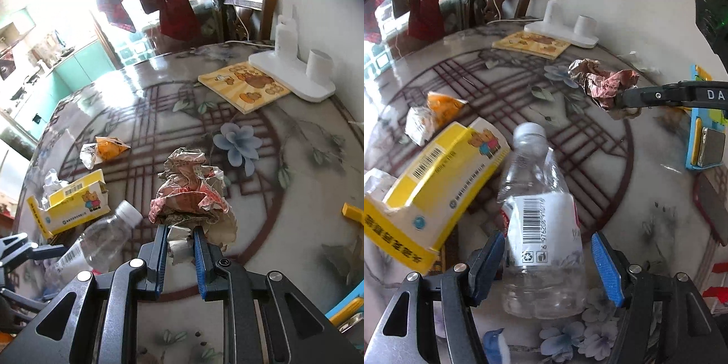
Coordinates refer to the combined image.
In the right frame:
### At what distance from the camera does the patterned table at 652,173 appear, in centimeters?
Roughly 21.7 cm.

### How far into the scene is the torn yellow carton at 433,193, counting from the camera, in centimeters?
Somewhere near 10.7 cm.

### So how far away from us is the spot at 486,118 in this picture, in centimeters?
Around 20.6 cm.

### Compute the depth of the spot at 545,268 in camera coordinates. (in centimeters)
The depth is 9.9 cm.

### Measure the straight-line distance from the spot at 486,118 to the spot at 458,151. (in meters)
My estimate is 0.099 m.

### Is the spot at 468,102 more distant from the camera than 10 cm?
Yes.

